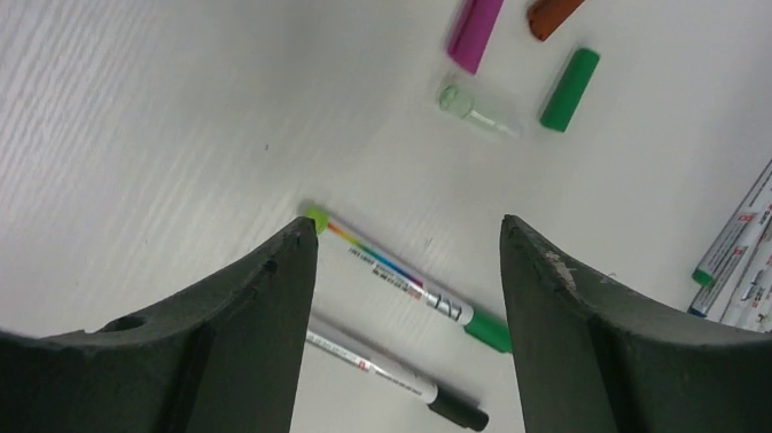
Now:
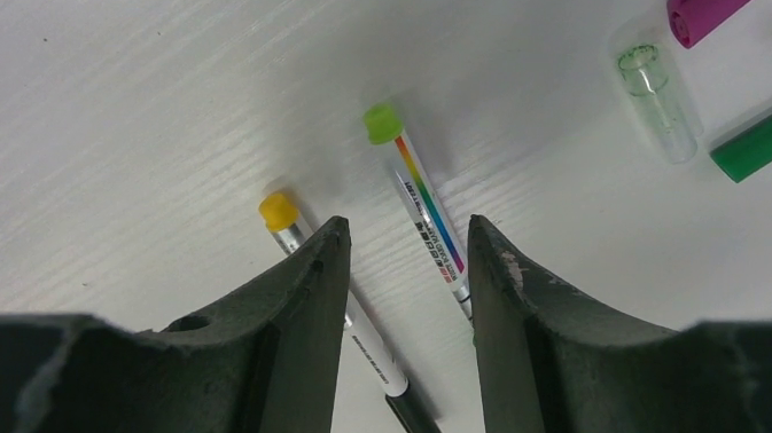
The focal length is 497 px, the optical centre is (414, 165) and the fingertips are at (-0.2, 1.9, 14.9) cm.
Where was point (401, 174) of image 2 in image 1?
[343, 245]
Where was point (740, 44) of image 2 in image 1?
[510, 51]
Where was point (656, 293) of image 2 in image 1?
[565, 227]
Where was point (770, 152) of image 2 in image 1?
[570, 103]
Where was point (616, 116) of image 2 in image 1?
[461, 134]
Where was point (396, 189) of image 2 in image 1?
[346, 256]
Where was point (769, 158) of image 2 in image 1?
[574, 106]
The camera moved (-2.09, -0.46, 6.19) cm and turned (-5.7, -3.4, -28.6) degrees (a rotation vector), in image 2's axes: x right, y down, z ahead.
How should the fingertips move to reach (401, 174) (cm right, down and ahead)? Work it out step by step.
In image 1: (343, 245)
Lens distortion: small
With the camera's turn undone = (343, 245) rotated by (5.7, 3.4, 28.6) degrees = (355, 161)
Shift in x = 355 - 401 = -46 px
Pixels from centre = 355 - 414 = -59 px
Depth = (focal length · move right - pixels from centre · move ahead) / shift = (497 · (-2.09) - (-59) · 6.19) / (-46) = (-1038.73 - (-365.21)) / (-46) = -673.52 / (-46) = 14.6 cm
Right of the camera = (x - centre x) · depth / focal length = (401 - 414) · 14.6 / 497 = -0.4 cm
Down from the camera = (y - centre y) · depth / focal length = (174 - 165) · 14.6 / 497 = 0.3 cm
Offset = (right, down, depth) - fingertips = (-0.4, 0.3, 14.6) - (-0.2, 1.9, 14.9) = (-0.2, -1.6, -0.3) cm
If I closed now, would that point be between the fingertips? maybe
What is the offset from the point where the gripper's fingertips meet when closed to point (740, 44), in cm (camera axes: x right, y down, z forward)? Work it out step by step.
In image 1: (510, 51)
Lens distortion: small
With the camera's turn undone = (510, 51) rotated by (5.7, 3.4, 28.6) degrees = (600, 68)
Shift in x = 600 - 740 = -140 px
Pixels from centre = 600 - 414 = 186 px
Depth = (focal length · move right - pixels from centre · move ahead) / shift = (497 · (-2.09) - 186 · 6.19) / (-140) = (-1038.73 - 1151.34) / (-140) = -2190.07 / (-140) = 15.6 cm
Right of the camera ≈ 10.4 cm
Down from the camera ≈ -3.9 cm
Offset = (right, down, depth) - fingertips = (10.4, -3.9, 15.6) - (-0.2, 1.9, 14.9) = (10.6, -5.8, 0.7) cm
If I closed now, would that point be between the fingertips? no
